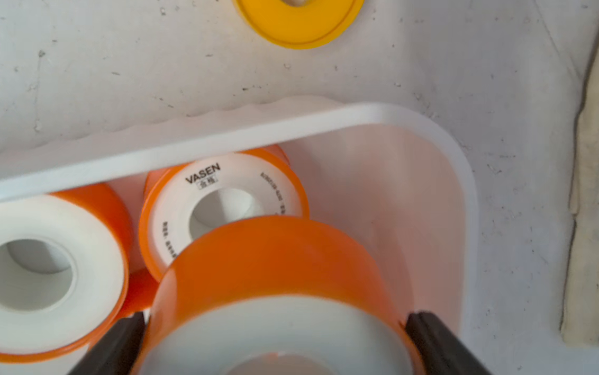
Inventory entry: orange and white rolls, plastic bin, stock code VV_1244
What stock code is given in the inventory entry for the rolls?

VV_1244

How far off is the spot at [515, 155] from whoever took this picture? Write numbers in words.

Twenty-two centimetres.

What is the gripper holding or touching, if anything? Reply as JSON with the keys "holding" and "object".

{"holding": true, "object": "orange and white roll"}

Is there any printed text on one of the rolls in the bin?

Yes, there is.

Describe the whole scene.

A pale plastic bin holding several orange and white rolls sits on a light, speckled surface. One roll is close to the camera between the dark fingers of a gripper. A yellow ring-shaped object lies outside the bin, and a beige item is at the right edge.

